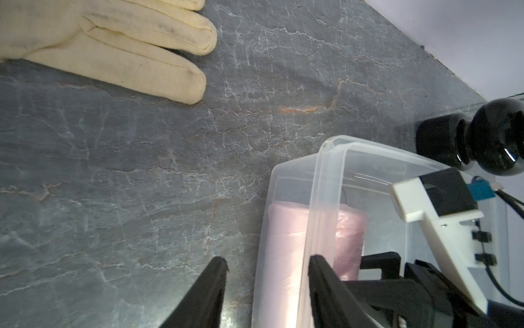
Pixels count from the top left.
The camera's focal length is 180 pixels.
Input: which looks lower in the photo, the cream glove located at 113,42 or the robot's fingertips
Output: In the photo, the robot's fingertips appear lower than the cream glove located at 113,42.
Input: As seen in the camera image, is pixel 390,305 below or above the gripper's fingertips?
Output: Pixel 390,305 appears below the gripper's fingertips in the camera image.
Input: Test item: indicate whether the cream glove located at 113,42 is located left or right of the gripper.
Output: Left, I think.
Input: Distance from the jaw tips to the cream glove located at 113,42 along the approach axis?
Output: Around 8.9 cm forward.
